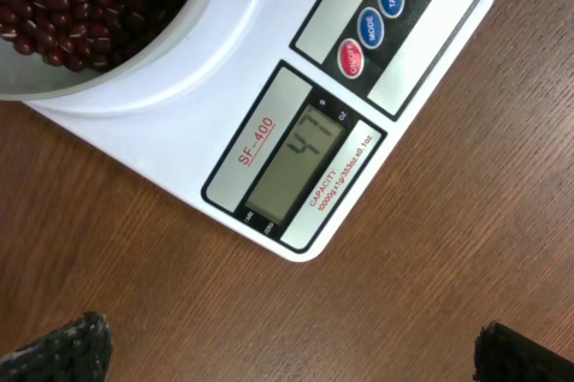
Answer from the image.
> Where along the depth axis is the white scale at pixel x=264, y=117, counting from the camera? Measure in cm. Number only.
16.5
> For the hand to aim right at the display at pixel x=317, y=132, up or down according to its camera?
up
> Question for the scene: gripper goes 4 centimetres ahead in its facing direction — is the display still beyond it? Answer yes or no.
Yes
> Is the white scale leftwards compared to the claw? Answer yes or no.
Yes
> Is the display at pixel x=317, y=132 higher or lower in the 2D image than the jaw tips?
Higher
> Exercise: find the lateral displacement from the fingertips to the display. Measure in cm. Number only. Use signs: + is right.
+0.8
